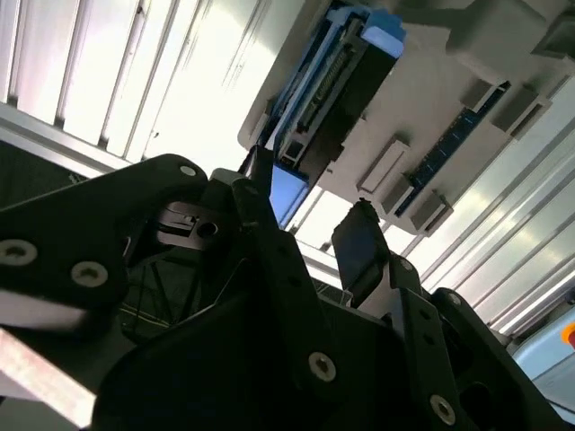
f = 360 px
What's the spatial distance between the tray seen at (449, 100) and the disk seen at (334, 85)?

~189 mm

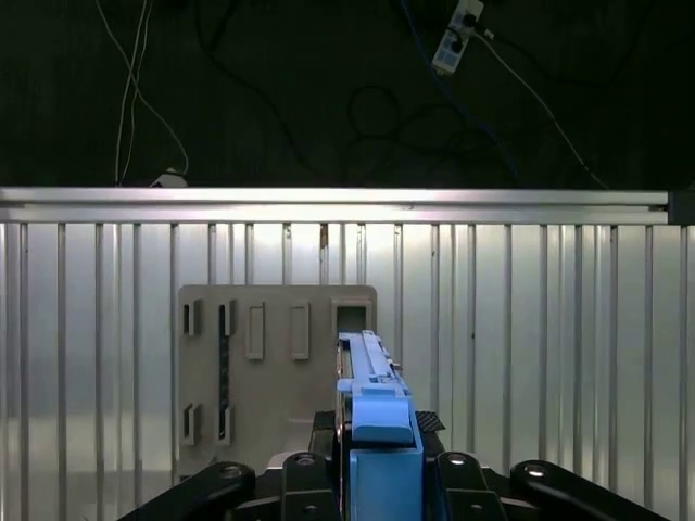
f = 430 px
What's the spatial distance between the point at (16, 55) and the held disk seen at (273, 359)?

~1424 mm

